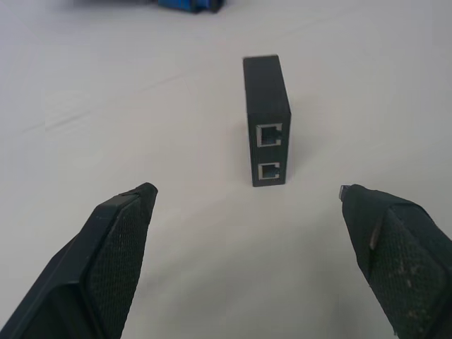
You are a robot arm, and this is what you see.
The real-world width of the box @ (266, 120) is close to 20 millimeters.
The overall length of the box @ (266, 120) works out to 74 millimeters.
Looking through the camera, the box @ (266, 120) is about 133 millimeters away.
